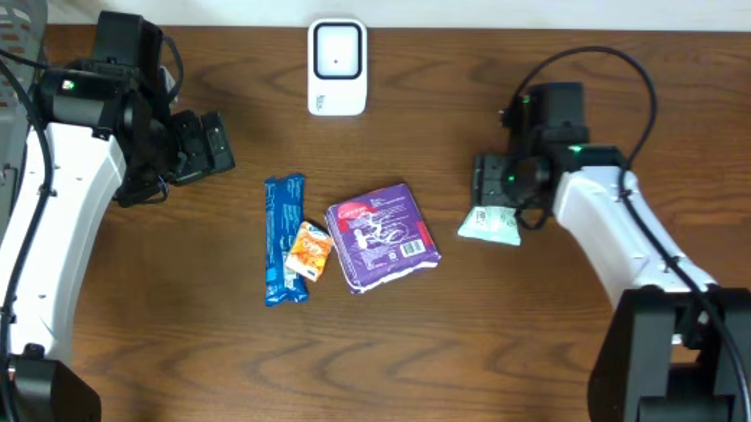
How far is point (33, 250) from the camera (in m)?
0.455
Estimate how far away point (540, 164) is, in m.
0.649
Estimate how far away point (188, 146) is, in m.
0.683
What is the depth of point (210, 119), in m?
0.708
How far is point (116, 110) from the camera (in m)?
0.504
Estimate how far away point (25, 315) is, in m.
0.435
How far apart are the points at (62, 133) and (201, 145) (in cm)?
20.1
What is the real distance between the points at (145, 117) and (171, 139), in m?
0.099
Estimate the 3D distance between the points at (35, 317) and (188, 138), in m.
0.304
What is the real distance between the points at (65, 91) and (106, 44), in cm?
8.6
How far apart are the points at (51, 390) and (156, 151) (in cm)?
28.7
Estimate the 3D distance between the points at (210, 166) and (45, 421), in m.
0.332
